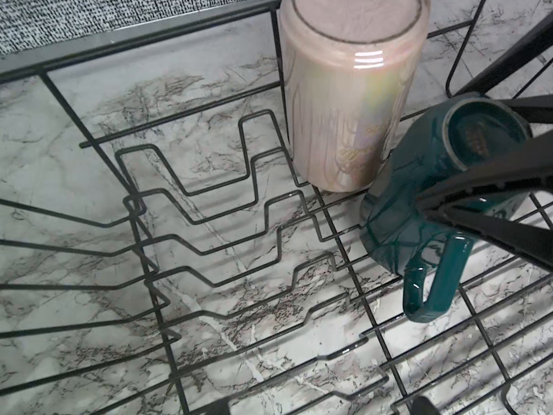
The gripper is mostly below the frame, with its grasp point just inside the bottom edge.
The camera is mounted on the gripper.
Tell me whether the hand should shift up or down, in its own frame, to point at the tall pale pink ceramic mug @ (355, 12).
up
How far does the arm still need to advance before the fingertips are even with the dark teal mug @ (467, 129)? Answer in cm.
9.5cm
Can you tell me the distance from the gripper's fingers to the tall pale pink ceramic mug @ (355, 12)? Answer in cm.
17.2cm
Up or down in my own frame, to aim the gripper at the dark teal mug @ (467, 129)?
up
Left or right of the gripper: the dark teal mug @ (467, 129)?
right
